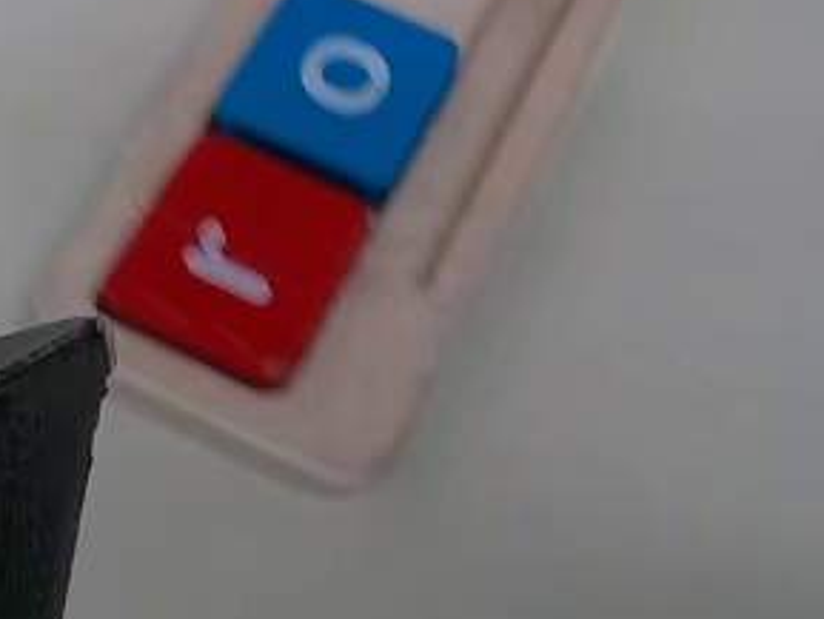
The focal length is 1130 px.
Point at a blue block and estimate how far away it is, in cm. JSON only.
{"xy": [340, 87], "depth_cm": 17.6}
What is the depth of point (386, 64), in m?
0.18
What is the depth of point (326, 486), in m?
0.15
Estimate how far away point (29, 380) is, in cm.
8.2
